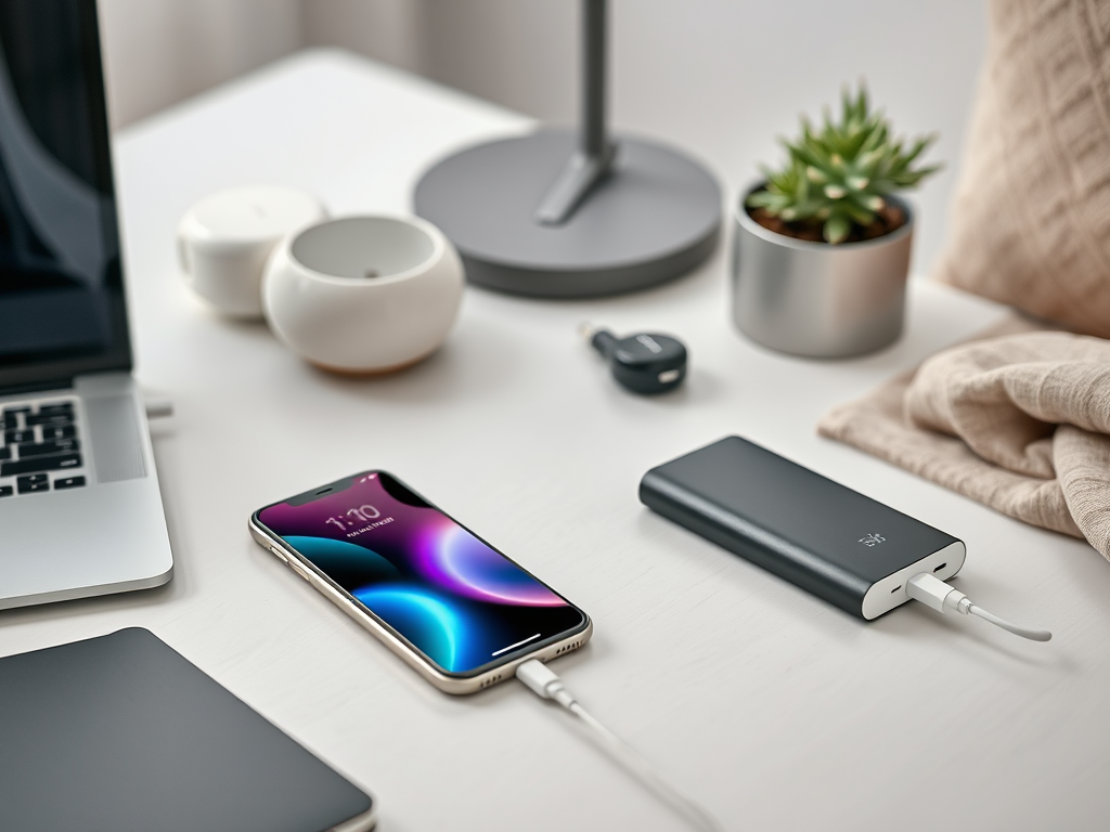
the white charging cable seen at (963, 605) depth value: 81.9cm
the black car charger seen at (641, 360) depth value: 97.7cm
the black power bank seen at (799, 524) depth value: 85.6cm
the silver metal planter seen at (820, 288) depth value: 99.8cm
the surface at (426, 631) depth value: 81.0cm
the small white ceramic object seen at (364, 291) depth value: 96.2cm
